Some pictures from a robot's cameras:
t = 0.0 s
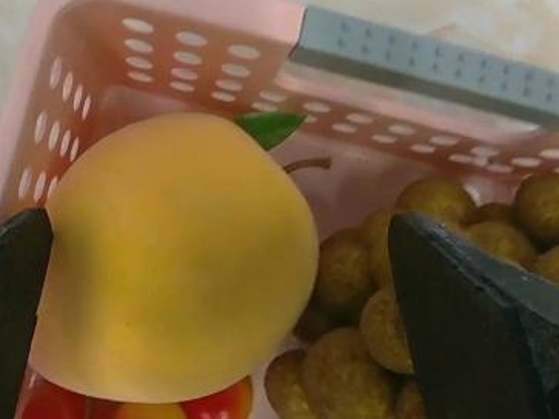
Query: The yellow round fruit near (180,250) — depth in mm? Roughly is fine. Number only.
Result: 143
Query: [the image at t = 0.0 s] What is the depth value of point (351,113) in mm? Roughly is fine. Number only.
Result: 194
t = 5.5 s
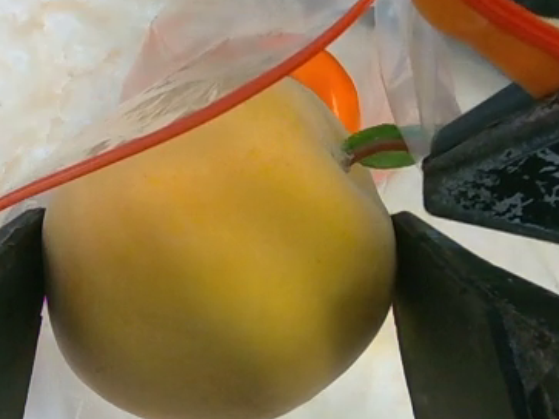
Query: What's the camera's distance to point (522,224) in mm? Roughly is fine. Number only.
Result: 106
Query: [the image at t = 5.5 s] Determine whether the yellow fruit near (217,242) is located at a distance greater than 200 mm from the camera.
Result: No
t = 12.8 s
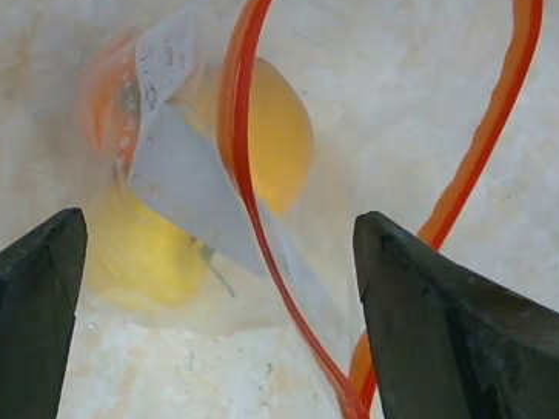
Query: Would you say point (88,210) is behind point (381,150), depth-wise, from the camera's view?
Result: No
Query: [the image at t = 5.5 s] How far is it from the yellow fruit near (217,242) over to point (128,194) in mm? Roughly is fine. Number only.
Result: 18
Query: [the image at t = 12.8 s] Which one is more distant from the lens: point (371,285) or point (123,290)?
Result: point (123,290)
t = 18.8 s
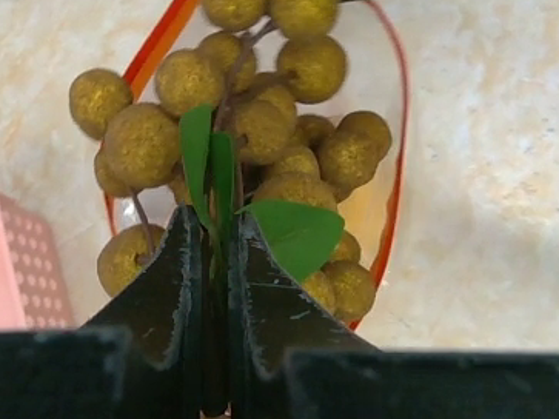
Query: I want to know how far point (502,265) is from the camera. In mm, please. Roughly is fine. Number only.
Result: 407
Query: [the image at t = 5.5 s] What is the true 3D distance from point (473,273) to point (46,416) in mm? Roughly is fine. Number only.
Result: 273
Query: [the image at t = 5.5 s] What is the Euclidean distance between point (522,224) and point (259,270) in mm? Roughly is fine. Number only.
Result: 45
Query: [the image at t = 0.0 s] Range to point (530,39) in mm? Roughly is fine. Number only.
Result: 254
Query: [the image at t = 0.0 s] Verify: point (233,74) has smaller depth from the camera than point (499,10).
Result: Yes
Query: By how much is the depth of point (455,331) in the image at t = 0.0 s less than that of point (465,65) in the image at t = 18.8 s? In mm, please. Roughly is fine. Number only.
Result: 323
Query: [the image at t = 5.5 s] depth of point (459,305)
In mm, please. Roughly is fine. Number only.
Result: 107
